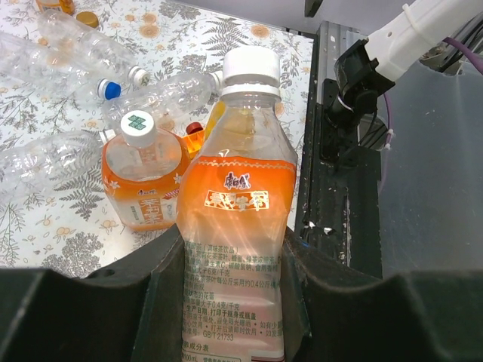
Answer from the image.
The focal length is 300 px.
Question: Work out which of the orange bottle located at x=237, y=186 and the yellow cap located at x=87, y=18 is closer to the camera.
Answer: The orange bottle.

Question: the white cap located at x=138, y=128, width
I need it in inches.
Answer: Approximately 1.1 in.

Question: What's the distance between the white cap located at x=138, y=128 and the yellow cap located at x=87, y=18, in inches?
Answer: Approximately 18.6 in.

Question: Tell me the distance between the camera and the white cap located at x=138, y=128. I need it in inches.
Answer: Approximately 10.2 in.

